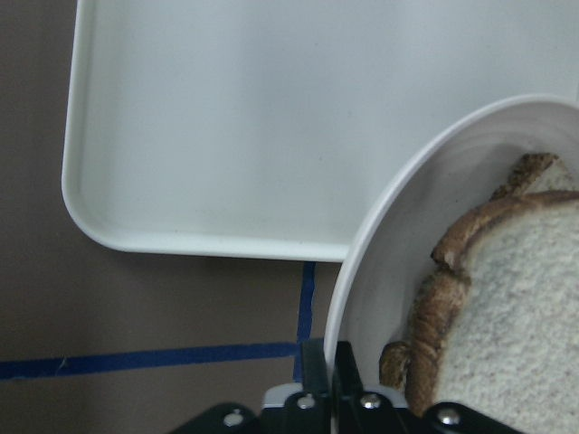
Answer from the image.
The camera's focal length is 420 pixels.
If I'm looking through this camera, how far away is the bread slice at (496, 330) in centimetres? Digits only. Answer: 16.4
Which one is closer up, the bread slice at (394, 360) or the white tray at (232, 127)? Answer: bread slice
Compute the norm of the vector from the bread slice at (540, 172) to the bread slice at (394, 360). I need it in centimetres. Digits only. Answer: 10.2
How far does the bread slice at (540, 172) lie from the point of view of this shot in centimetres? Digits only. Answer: 18.0
